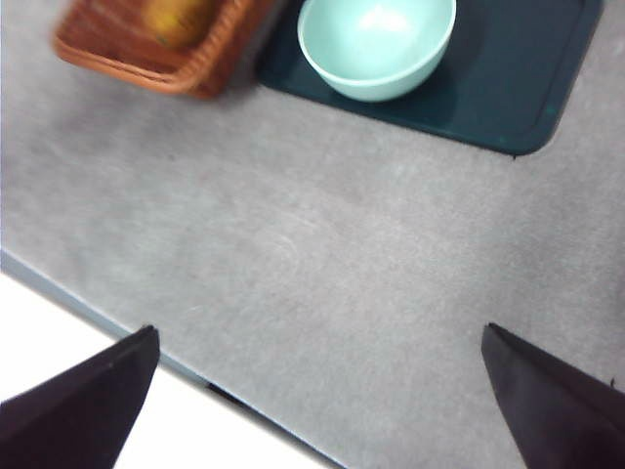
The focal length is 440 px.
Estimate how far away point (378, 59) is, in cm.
38.6
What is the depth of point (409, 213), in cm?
34.3
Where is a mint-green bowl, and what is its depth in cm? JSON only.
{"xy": [374, 49], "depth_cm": 38.8}
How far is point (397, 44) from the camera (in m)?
0.38
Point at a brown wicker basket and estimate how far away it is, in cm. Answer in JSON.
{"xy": [101, 36], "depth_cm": 45.3}
